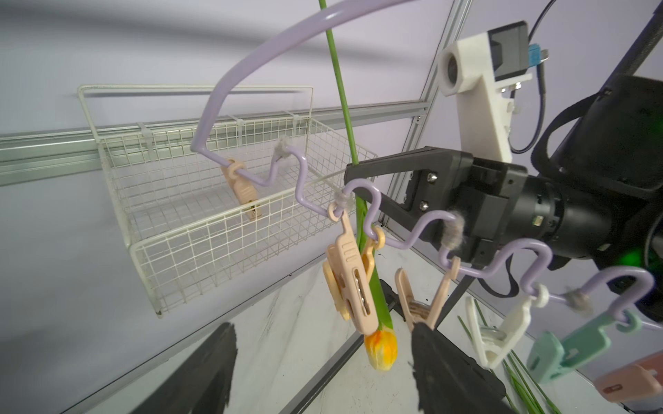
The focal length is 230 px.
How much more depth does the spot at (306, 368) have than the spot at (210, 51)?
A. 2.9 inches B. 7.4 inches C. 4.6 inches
B
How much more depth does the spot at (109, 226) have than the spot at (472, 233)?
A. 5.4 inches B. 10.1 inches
A
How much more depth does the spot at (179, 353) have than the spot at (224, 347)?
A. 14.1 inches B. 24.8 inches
A
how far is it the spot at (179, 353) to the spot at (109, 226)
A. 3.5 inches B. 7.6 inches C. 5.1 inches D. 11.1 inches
D
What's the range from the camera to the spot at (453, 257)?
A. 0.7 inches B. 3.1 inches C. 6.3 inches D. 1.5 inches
C
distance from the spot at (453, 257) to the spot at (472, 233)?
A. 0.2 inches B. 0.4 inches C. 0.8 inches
C
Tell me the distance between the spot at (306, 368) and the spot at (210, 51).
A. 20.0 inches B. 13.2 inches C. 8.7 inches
A
